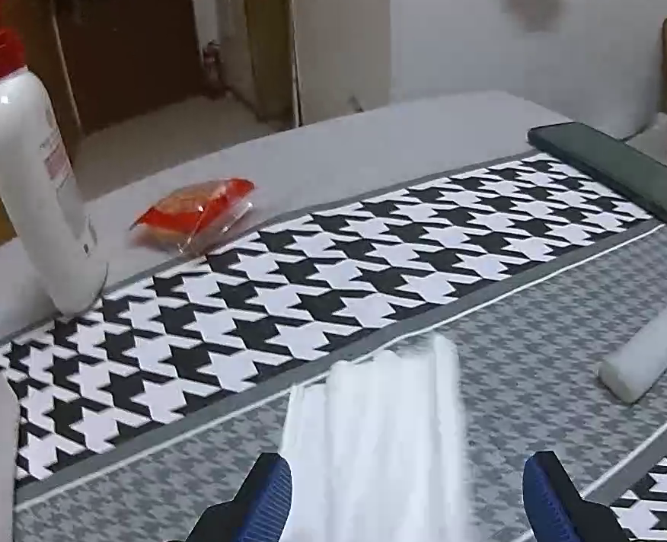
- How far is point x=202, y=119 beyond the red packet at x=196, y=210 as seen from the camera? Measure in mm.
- around 2715 mm
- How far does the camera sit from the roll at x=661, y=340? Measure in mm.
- around 179 mm
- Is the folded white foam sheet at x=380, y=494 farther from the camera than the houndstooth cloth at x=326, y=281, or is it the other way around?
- the houndstooth cloth
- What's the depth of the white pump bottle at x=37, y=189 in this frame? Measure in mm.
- around 214 mm
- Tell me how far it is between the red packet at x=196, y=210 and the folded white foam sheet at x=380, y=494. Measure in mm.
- around 209 mm
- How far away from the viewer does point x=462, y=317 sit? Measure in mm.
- around 221 mm
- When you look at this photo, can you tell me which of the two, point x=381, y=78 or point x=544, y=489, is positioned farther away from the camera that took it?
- point x=381, y=78
